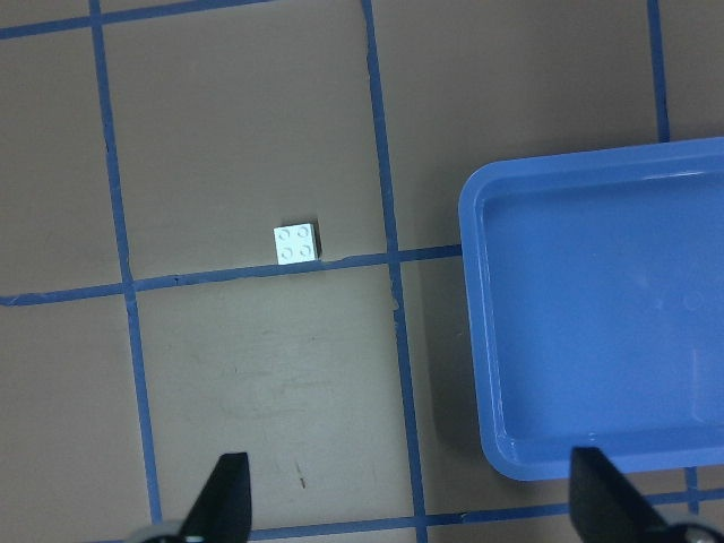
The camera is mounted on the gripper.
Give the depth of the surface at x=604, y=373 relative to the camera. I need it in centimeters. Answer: 45.7 centimeters.
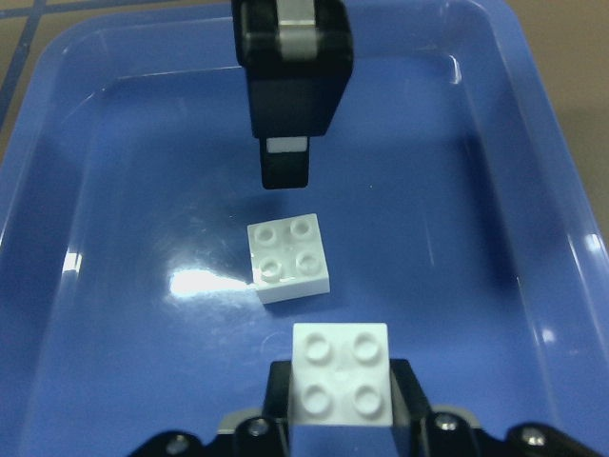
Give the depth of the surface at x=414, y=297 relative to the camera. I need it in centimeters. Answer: 19.8 centimeters.
